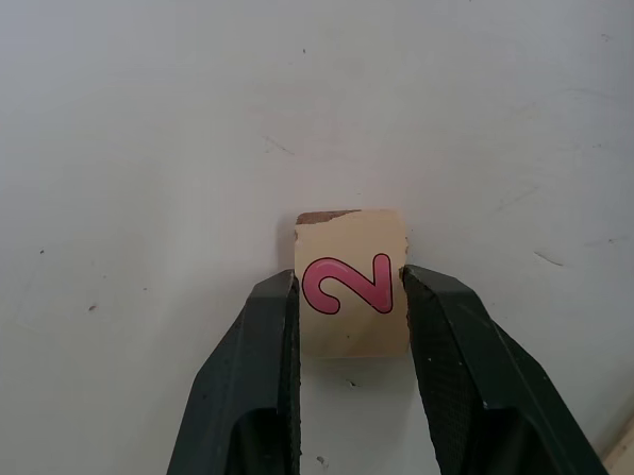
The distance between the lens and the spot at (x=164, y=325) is 0.10 m.
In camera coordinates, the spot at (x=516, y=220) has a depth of 0.11 m.
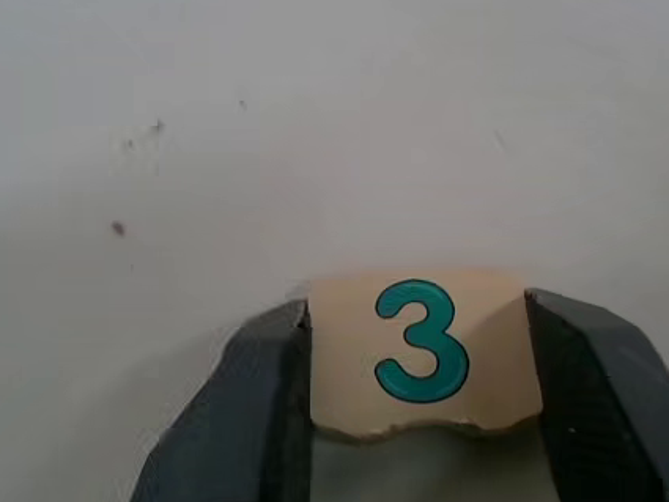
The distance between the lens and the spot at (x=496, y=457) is 0.09 m.
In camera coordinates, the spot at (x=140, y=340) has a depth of 0.10 m.
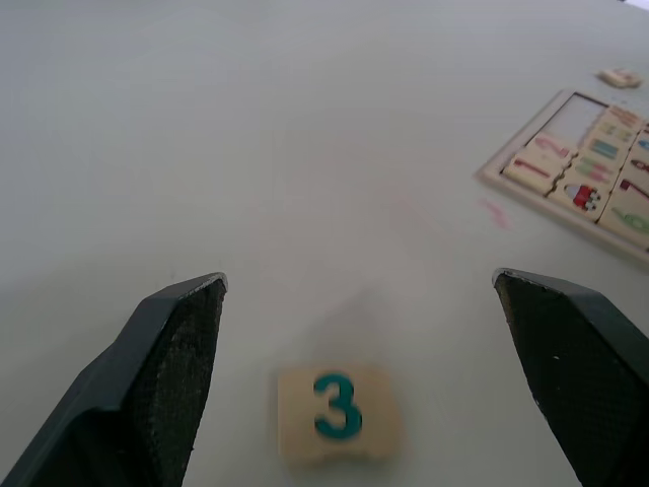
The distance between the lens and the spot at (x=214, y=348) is 0.09 m.
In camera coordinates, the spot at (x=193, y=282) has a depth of 0.09 m.
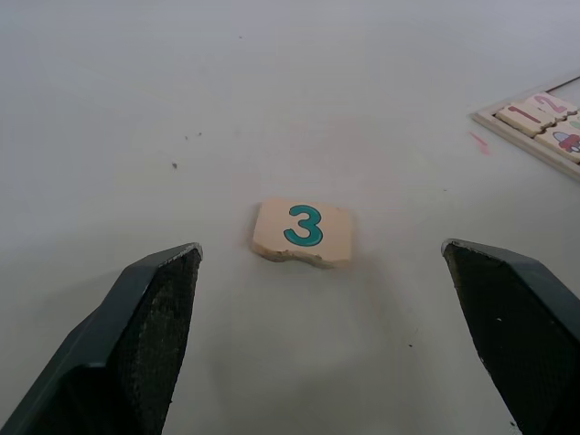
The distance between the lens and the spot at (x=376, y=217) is 0.15 m.
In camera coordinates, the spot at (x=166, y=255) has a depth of 0.08 m.
